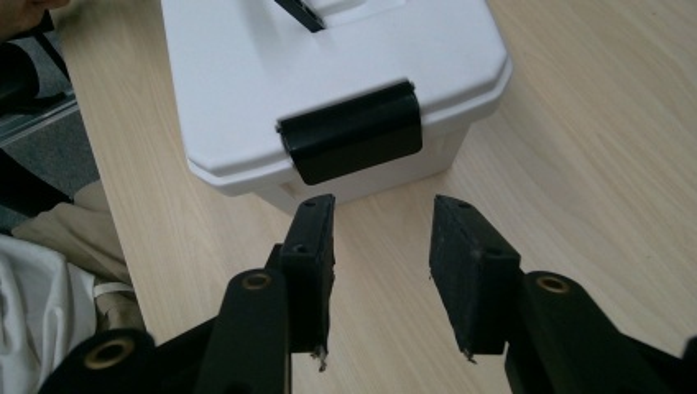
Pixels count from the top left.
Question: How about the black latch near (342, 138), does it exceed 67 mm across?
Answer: No

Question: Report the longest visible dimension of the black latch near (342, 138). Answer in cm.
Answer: Around 6.6 cm long.

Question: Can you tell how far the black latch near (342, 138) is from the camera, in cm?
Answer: That's 17.6 cm.

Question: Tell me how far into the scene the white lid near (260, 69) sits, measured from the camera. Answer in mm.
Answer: That's 189 mm.

